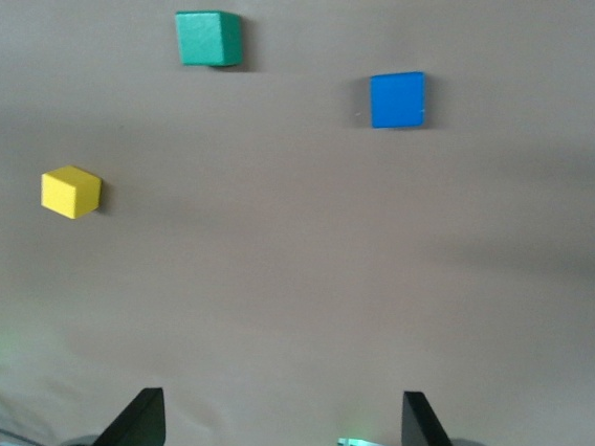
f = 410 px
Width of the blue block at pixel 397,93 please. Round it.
Something like 2 inches.
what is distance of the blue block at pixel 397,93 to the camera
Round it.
Maybe 15 inches.
